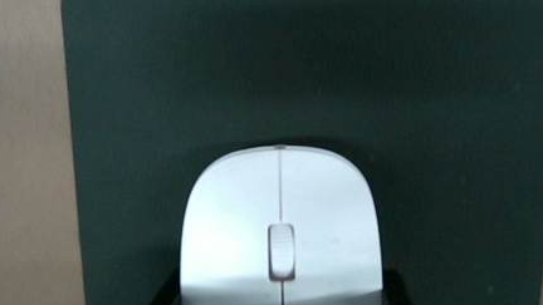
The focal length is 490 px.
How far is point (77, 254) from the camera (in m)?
0.168
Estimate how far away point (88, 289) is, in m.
0.168
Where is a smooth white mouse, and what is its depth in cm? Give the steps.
Pixel: (280, 265)
Opposite edges: (181, 283), (381, 283)
Size in the image = 381 - 181 = 200 px
Physical size: about 5.8 cm
Depth = focal length * physical size / size in the image = 490 * 5.8 / 200 = 14.2 cm
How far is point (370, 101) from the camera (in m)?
0.163
